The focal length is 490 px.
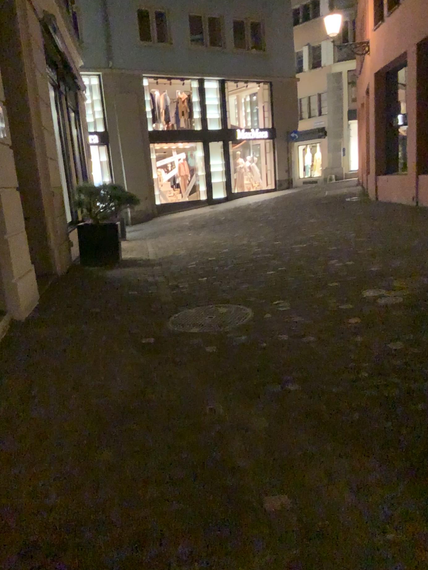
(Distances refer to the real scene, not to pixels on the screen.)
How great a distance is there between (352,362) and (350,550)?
1349 millimetres

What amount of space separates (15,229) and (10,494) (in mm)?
2715

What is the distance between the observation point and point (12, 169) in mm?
4177

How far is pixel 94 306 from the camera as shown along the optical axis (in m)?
4.37

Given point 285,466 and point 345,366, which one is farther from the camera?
point 345,366

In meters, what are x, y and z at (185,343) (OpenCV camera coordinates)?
(-0.20, 0.41, 3.42)

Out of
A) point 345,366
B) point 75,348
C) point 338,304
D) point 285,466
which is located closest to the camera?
point 285,466

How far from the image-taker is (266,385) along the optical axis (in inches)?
105

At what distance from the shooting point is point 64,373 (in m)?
2.99

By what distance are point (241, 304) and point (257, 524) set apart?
2559mm

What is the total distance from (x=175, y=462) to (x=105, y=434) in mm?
415

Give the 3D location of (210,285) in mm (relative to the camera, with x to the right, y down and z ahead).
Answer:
(-32, 6, 4875)

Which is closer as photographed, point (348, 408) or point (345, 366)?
point (348, 408)

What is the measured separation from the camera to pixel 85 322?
394cm

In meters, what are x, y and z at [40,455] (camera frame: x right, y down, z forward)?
(-0.75, 0.74, 2.16)

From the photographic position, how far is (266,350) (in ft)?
10.3

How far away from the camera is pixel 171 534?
169 centimetres

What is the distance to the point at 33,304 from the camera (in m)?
4.36

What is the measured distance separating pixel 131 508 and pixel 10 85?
12.3 ft

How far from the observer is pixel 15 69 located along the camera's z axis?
429 centimetres

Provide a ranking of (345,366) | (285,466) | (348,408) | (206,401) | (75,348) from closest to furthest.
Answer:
1. (285,466)
2. (348,408)
3. (206,401)
4. (345,366)
5. (75,348)

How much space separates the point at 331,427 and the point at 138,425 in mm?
906
